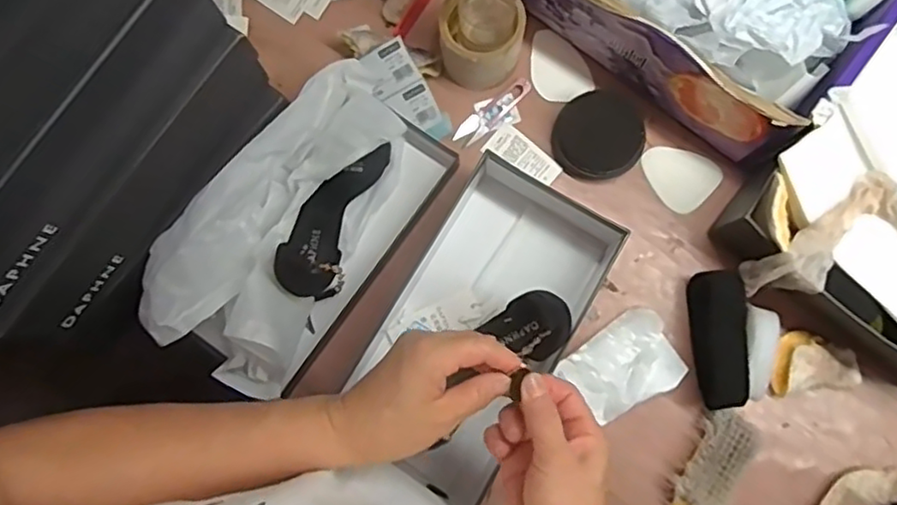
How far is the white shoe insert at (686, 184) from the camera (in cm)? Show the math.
Edge pixels: (646, 150), (701, 204)
Real size ≈ 8.3 cm
Size in pixels = √((701 - 646)² + (204 - 150)²) = 77 px
Focal length ≈ 650 px
Distance from the camera = focal length × real size / size in pixels = 650 × 8.3 / 77 = 70.1 cm
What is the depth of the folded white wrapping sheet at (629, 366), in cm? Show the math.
Edge pixels: (577, 388), (663, 322)
Real size ≈ 10.8 cm
Size in pixels = √((663 - 577)² + (388 - 322)²) = 108 px
Distance from the camera = focal length × real size / size in pixels = 650 × 10.8 / 108 = 65.0 cm
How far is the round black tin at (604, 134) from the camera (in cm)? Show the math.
Edge pixels: (550, 134), (645, 134)
Real size ≈ 10.1 cm
Size in pixels = 645 - 550 = 95 px
Distance from the camera = focal length × real size / size in pixels = 650 × 10.1 / 95 = 69.1 cm
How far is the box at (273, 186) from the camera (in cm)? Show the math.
Edge pixels: (364, 67), (156, 344)
Real size ≈ 33.3 cm
Size in pixels = √((364 - 156)² + (344 - 67)²) = 346 px
Distance from the camera = focal length × real size / size in pixels = 650 × 33.3 / 346 = 62.6 cm
